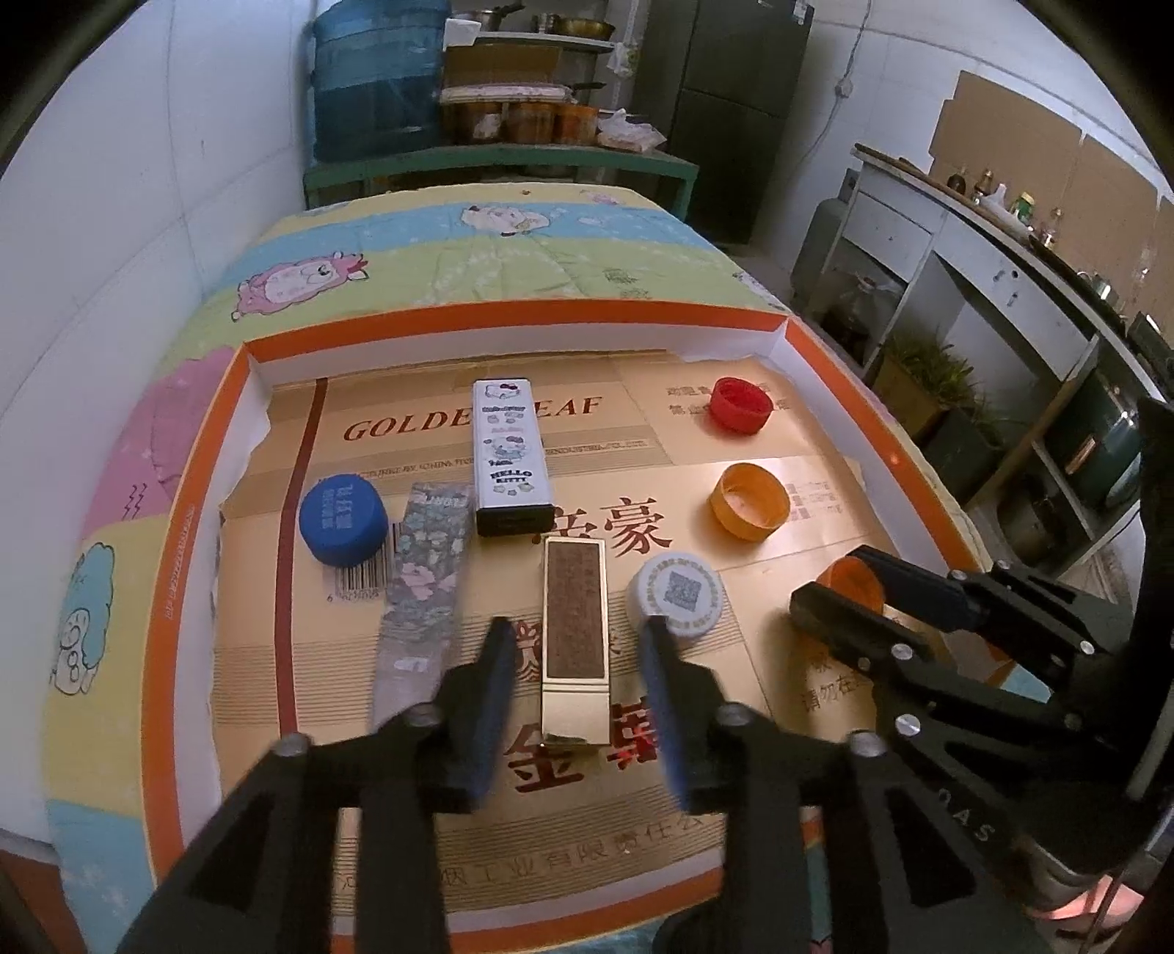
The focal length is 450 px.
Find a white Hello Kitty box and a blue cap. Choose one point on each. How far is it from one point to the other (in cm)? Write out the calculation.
White Hello Kitty box: at (515, 501), depth ≈ 13.6 cm
Blue cap: at (340, 518), depth ≈ 12.5 cm
Gap in the image plane ≈ 5.5 cm
Depth gap = 13.6 − 12.5 = 1.1 cm
Straight-line distance = √(gap in the image plane² + depth gap²) = √(5.5² + 1.1²) = 5.6 cm
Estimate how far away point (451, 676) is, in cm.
9.3
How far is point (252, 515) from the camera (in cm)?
13.5
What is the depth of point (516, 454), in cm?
15.2
